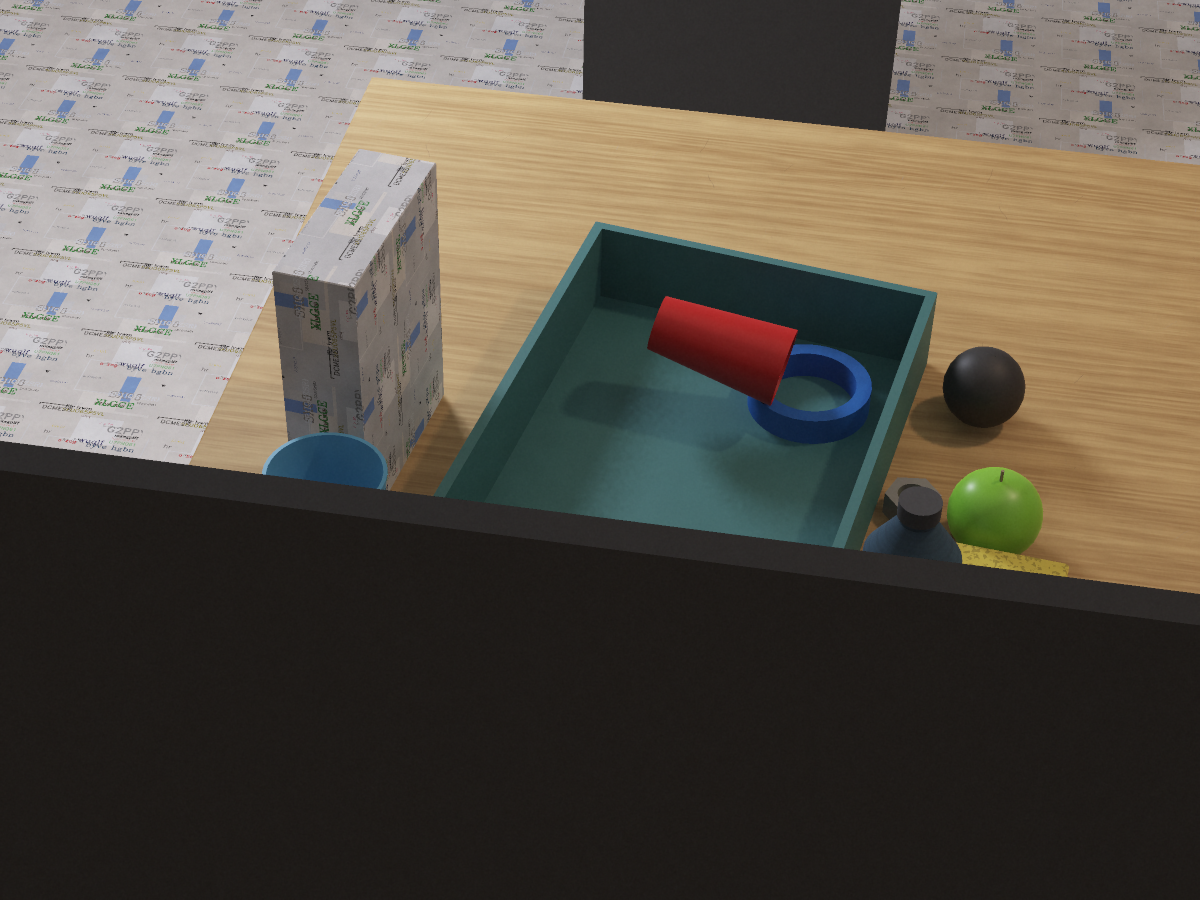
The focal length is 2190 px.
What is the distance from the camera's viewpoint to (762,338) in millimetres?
1742

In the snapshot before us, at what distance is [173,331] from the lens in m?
3.243

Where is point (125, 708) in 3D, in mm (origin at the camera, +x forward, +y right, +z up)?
(1111, -241, -131)

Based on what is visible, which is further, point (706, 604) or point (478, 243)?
point (478, 243)

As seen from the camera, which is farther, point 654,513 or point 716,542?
point 654,513

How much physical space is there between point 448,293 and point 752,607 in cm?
98.4

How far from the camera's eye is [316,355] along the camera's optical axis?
5.260 feet

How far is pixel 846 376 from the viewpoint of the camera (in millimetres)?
1826

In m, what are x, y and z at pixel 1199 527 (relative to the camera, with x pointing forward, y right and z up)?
(1.719, 0.471, -0.061)

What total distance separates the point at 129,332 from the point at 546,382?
61.65 inches

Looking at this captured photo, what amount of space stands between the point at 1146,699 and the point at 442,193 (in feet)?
3.891

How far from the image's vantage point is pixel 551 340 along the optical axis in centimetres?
180.5

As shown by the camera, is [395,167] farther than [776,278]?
No

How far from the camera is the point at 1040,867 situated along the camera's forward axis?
1.074m

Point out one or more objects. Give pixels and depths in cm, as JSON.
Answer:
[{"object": "ball", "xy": [984, 387], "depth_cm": 176.1}]

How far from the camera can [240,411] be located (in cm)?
180.3

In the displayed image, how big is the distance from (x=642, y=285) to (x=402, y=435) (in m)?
0.290

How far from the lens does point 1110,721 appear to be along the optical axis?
1.001 metres
